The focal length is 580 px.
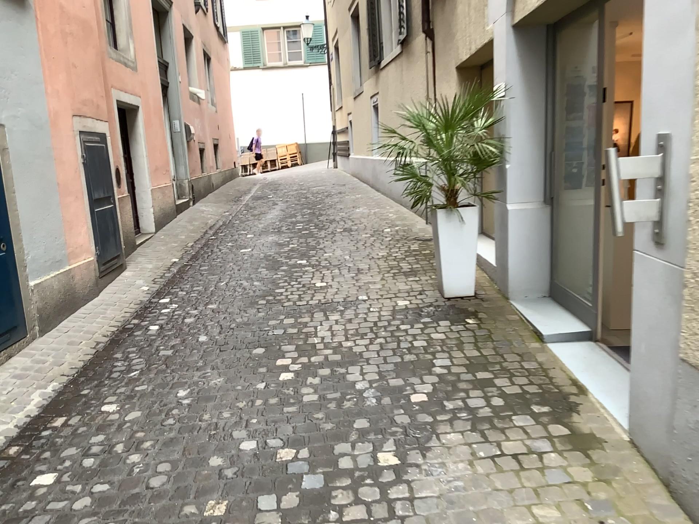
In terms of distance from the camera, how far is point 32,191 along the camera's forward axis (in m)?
3.98

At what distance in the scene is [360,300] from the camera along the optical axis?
4.61 m

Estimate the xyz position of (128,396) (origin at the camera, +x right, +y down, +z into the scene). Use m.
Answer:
(-1.20, 0.74, 3.24)

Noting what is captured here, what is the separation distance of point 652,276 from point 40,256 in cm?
372

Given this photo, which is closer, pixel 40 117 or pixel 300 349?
pixel 300 349

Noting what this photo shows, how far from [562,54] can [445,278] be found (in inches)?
71.8

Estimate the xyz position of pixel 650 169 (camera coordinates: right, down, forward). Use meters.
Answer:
(1.08, -0.33, 2.05)

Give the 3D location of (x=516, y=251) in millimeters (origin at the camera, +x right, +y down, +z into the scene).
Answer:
(1264, -82, 4262)

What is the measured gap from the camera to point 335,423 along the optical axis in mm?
2787

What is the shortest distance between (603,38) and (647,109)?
2105 mm

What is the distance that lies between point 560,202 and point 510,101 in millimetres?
833

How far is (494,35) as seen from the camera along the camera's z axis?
4.20 metres

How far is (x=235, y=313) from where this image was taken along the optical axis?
4.49 m

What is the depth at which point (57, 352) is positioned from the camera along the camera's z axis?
3842mm

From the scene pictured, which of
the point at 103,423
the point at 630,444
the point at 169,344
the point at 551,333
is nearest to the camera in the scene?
the point at 630,444

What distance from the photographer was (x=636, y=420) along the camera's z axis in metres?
2.42

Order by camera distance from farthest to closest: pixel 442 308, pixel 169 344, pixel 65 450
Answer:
pixel 442 308 > pixel 169 344 > pixel 65 450

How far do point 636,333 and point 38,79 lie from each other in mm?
4103

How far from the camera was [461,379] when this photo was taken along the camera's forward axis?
3.15m

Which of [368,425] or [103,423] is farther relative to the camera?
[103,423]

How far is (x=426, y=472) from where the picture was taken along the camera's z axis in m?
2.36

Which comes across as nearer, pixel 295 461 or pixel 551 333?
pixel 295 461

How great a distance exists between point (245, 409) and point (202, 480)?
0.60m
